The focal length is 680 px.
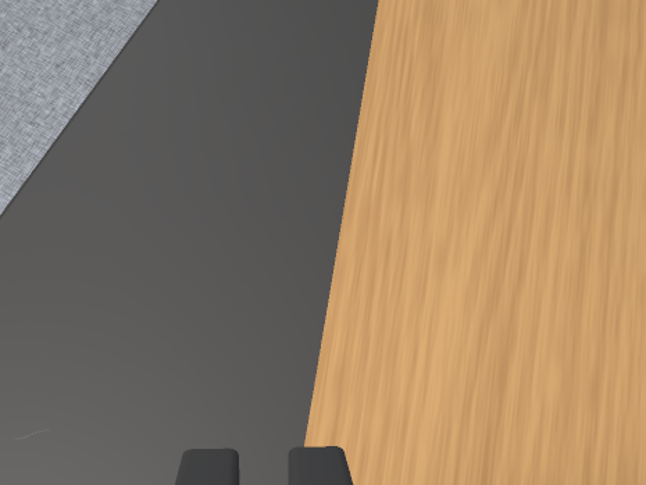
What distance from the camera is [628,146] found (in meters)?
0.22

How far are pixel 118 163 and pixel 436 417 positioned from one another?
122mm

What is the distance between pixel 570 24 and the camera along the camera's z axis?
0.735ft

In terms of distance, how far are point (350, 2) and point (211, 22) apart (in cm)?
4.6

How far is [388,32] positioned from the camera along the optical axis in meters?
0.22

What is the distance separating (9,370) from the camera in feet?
0.64

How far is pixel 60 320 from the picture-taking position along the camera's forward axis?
0.20 m

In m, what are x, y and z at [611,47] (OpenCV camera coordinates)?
(0.093, -0.063, 0.223)

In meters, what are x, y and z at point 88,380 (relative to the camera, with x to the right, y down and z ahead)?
(-0.068, 0.040, 0.194)

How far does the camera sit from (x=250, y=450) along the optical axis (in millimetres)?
192

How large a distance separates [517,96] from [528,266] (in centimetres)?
5.4

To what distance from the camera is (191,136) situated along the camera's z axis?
21.1 centimetres

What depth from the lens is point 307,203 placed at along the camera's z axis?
208mm

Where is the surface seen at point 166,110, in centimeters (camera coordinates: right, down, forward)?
(-5.0, -4.2, 21.3)

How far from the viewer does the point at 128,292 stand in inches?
7.87
